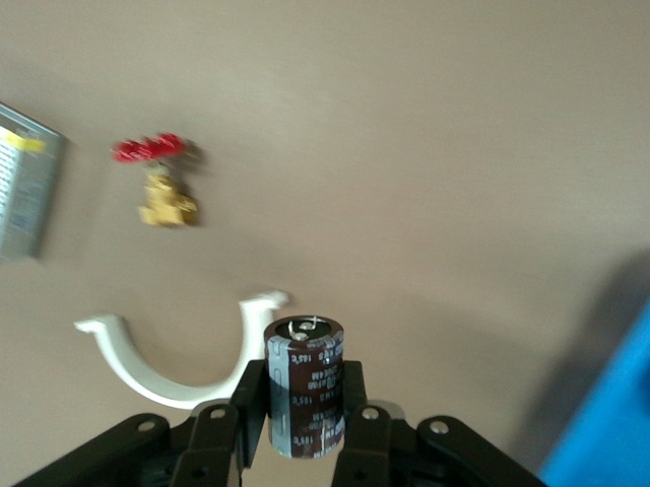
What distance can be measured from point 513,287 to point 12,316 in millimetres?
484

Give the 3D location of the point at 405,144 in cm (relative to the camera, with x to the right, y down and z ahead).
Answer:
(5.7, -7.6, 29.0)

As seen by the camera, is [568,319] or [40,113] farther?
[40,113]

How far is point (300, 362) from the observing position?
137 millimetres

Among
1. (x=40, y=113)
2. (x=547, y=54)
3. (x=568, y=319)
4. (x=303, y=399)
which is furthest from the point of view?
(x=40, y=113)

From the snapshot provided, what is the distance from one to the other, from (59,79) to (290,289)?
0.279 metres

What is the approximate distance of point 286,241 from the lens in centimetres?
32.4

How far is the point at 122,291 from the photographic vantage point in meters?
0.371

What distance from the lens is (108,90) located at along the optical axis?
338 millimetres

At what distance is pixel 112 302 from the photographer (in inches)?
14.81

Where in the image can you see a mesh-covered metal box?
(23, 183)

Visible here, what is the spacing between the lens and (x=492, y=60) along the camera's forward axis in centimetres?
26.8

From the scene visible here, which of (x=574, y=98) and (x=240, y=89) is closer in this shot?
(x=574, y=98)

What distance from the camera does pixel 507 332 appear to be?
297 mm

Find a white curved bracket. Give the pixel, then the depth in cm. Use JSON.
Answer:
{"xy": [144, 376], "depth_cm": 36.7}

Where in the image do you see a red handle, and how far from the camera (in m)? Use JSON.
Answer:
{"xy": [150, 149], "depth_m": 0.293}

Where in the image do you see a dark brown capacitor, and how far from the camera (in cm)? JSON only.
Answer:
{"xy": [304, 380], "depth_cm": 13.9}

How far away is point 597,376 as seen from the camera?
28.8 centimetres

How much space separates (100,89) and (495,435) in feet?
1.447

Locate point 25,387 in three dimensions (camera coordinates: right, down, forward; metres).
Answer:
(-0.327, 0.151, 0.422)

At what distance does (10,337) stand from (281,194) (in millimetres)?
344
